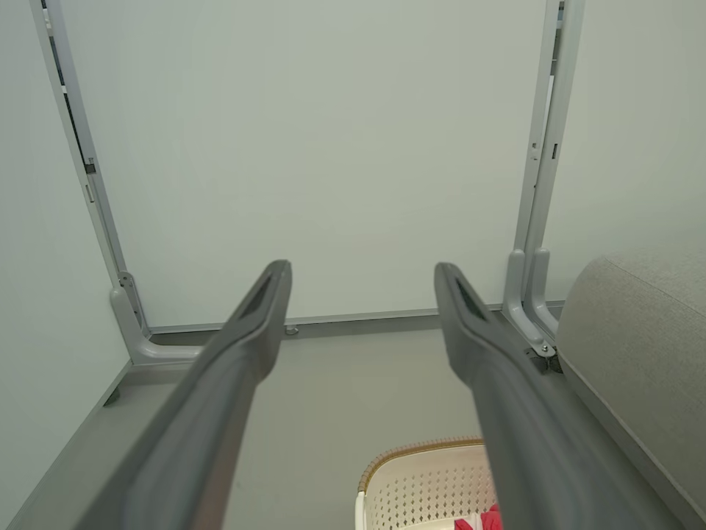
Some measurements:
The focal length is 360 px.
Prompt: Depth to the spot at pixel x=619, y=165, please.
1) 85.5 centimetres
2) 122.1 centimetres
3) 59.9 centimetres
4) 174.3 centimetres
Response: 1) 85.5 centimetres

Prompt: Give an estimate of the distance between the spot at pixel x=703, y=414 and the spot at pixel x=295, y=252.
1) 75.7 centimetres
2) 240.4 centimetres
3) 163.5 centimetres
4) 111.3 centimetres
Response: 1) 75.7 centimetres

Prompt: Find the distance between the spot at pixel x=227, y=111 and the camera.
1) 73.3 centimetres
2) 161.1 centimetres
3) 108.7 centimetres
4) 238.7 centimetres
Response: 1) 73.3 centimetres

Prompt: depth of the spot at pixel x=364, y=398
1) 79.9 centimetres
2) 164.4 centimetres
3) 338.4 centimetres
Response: 1) 79.9 centimetres

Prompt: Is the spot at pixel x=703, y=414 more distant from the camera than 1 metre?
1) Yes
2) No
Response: 2) No

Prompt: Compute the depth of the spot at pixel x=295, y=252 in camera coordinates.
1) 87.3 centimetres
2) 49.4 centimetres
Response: 1) 87.3 centimetres

